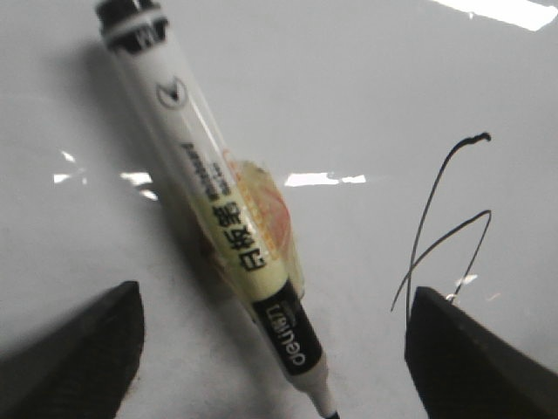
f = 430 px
The separation between the fingertips and the marker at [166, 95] measures 2.5 inches.
